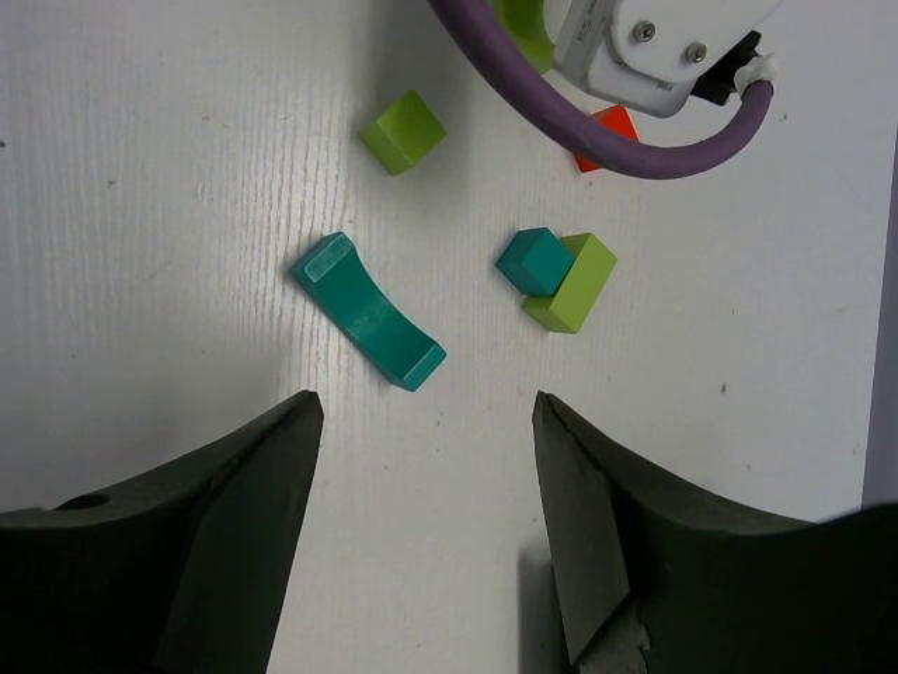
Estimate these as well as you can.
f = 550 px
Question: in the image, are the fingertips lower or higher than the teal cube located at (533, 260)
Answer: Lower

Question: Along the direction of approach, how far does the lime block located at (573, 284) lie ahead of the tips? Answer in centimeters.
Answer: Roughly 12.7 centimeters

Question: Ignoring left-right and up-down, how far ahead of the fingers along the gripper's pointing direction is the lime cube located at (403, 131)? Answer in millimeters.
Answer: Roughly 141 millimeters

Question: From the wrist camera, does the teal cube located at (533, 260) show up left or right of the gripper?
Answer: Right

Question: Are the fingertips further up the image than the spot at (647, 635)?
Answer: Yes

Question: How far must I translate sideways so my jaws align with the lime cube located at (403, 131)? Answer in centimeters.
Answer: 1.5 centimeters to the left

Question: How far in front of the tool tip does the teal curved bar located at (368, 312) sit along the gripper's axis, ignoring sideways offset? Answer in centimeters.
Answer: Roughly 8.9 centimeters

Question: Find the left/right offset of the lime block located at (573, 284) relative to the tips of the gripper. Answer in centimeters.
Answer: 7.1 centimeters to the right

